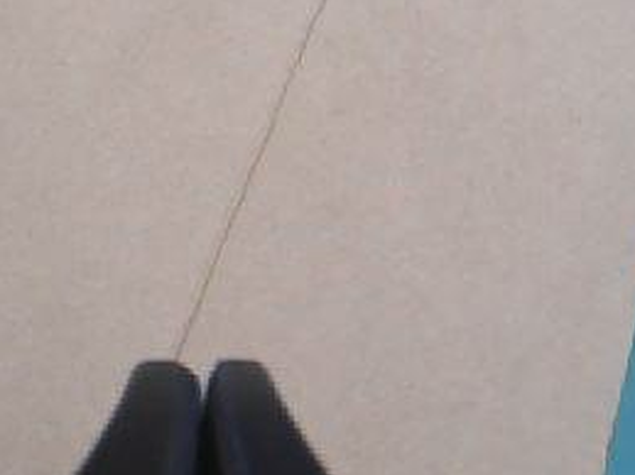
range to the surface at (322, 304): 0.288 m
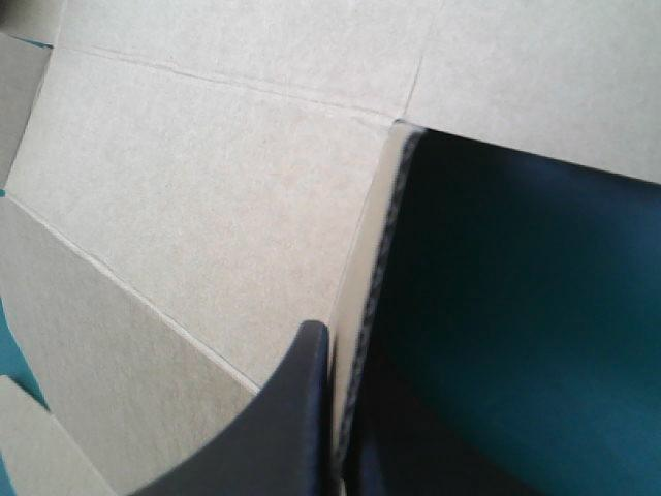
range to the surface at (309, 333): 0.111 m
